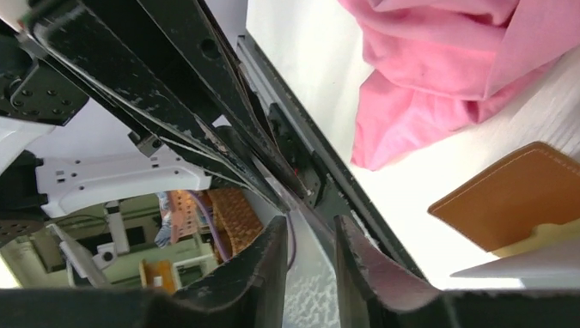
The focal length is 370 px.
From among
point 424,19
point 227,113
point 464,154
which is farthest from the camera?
point 464,154

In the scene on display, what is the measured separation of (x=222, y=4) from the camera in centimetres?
69.9

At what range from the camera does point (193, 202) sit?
984 millimetres

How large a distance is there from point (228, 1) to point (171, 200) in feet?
1.731

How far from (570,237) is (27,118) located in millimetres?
371

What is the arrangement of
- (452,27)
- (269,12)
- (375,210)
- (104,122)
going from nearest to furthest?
(452,27) < (375,210) < (269,12) < (104,122)

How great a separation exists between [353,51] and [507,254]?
267mm

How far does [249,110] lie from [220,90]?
0.051 feet

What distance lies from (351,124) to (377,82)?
0.092 metres

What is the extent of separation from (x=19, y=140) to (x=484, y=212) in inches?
13.81

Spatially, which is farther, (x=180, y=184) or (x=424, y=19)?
(x=180, y=184)

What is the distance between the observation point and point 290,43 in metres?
0.563

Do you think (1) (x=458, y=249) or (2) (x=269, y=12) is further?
(2) (x=269, y=12)

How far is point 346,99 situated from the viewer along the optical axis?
448 mm

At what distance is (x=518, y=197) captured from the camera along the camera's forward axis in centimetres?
21.5

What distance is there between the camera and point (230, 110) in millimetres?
170

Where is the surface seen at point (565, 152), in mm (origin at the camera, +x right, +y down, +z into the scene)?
(175, -8, 224)

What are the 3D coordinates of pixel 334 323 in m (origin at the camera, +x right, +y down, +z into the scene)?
(0.068, 0.241, 0.547)

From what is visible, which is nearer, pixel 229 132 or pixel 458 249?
pixel 229 132

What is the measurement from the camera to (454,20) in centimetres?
23.8

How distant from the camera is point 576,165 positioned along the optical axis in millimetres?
181

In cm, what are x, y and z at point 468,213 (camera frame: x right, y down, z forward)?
(12.3, 3.4, 24.6)

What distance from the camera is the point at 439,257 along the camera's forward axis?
0.342 meters
